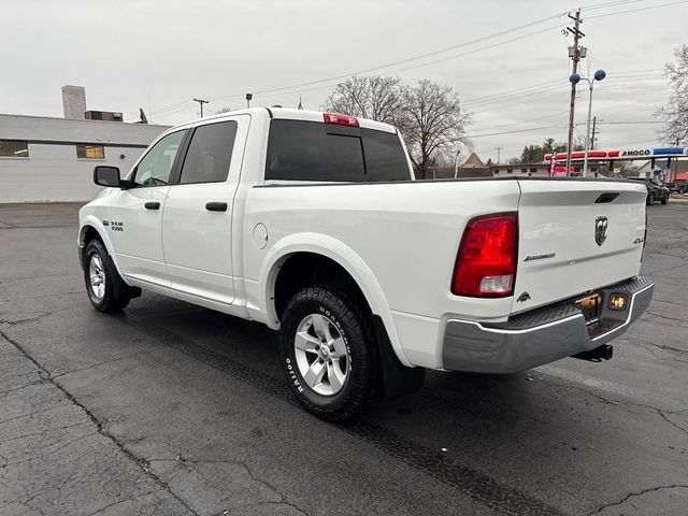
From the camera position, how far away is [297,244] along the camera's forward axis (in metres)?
3.19

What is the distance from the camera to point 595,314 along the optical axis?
3.07 metres

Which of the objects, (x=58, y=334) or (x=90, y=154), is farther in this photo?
(x=90, y=154)

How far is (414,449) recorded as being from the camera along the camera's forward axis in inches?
117

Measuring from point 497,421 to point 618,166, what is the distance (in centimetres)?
7369

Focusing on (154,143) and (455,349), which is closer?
(455,349)

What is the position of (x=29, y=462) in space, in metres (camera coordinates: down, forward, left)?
(1.14, 2.81, 1.75)

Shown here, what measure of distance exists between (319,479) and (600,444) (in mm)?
1726

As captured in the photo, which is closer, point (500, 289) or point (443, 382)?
point (500, 289)

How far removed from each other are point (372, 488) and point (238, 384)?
63.7 inches

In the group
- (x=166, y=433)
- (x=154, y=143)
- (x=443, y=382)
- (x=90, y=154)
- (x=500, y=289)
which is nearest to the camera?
(x=500, y=289)

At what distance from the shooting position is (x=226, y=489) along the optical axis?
8.42 feet

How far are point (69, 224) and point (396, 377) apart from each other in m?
19.2

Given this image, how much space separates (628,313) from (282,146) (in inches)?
105

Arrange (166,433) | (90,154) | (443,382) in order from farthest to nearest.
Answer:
1. (90,154)
2. (443,382)
3. (166,433)

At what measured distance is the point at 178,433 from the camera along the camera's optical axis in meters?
3.12

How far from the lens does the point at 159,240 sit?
4531mm

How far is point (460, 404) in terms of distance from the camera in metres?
3.60

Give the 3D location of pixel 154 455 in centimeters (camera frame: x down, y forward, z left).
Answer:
(112, 288, 108)

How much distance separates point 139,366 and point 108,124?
36.2 meters

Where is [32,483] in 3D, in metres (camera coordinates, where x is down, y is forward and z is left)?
(1.17, 2.62, 1.61)

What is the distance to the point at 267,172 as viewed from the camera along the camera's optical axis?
377 cm

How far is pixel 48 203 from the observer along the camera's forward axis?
3347cm
